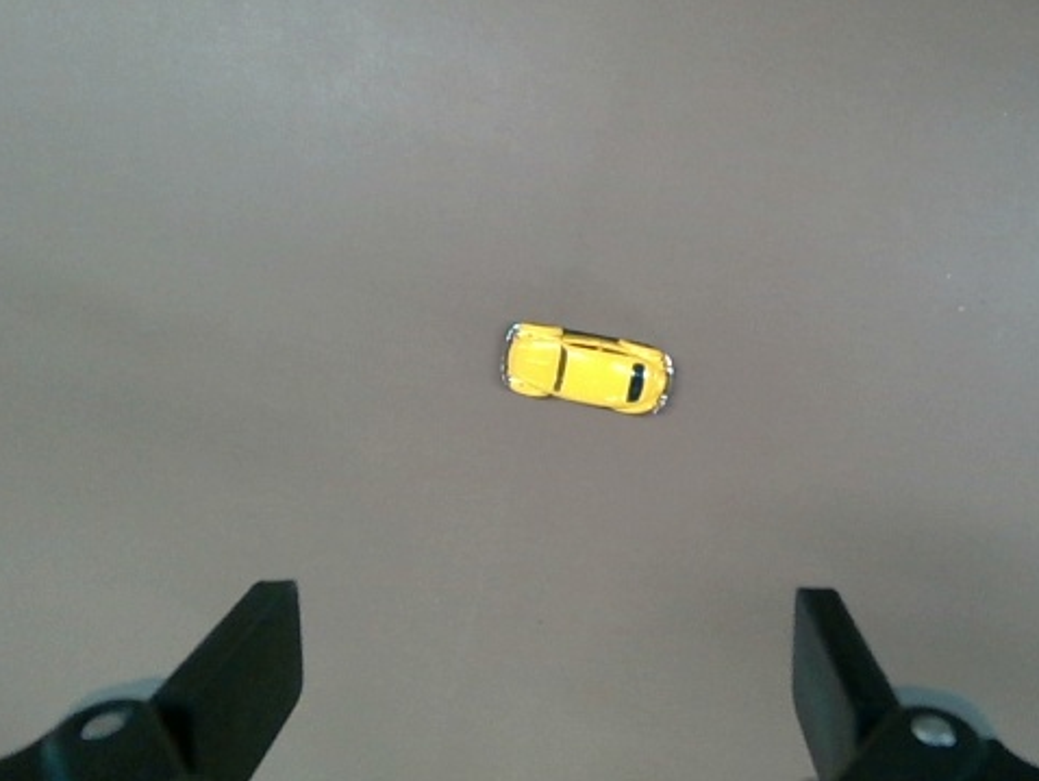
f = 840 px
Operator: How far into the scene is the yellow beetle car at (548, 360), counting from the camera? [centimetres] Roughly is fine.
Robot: 55
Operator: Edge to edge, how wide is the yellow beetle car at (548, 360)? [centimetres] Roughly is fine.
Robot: 4
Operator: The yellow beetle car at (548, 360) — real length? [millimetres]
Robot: 109
